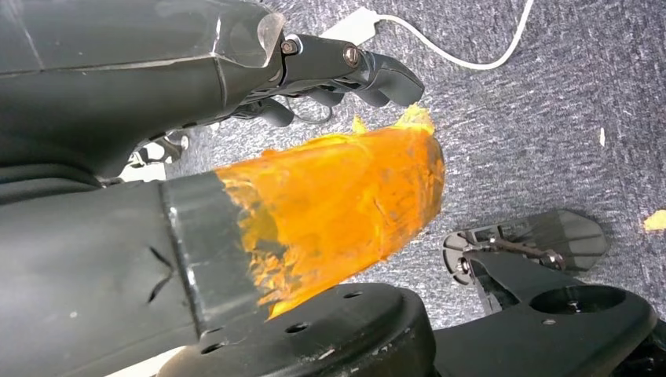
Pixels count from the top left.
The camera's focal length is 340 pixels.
Distance of the surface at (579, 156) from the lens (centimetres)? Answer: 44.7
Along the viewing direction, how far away is the surface at (590, 14) (centimetres)? Answer: 42.9
How far is it from the surface at (309, 22) over to the surface at (213, 135) (centimetres)? Answer: 39.4
Camera distance of the surface at (577, 210) (centimetres)? Answer: 45.4
Range to the surface at (539, 206) (centimetres)? Answer: 48.1
